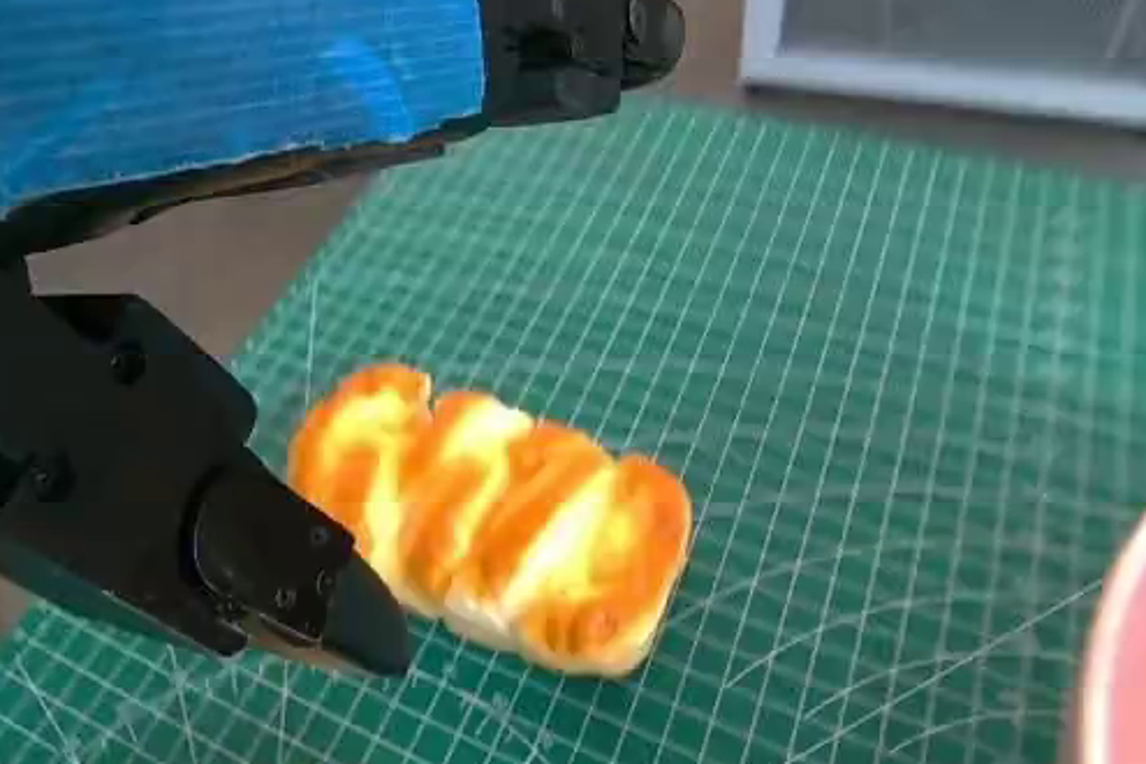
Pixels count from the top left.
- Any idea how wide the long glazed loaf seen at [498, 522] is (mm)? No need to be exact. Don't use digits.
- fifty-seven millimetres
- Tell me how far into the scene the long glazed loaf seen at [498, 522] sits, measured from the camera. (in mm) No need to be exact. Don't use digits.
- two hundred twenty-four millimetres
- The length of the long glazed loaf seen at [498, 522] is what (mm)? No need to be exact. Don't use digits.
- one hundred eight millimetres
